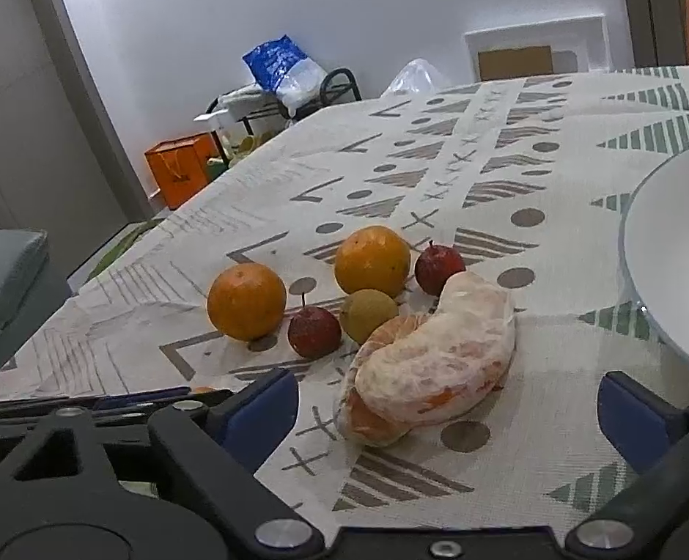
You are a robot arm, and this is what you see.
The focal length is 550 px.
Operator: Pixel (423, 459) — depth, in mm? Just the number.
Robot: 192
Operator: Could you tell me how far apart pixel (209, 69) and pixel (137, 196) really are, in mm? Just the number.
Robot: 855
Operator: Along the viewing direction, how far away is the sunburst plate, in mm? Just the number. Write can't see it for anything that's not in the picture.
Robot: can't see it
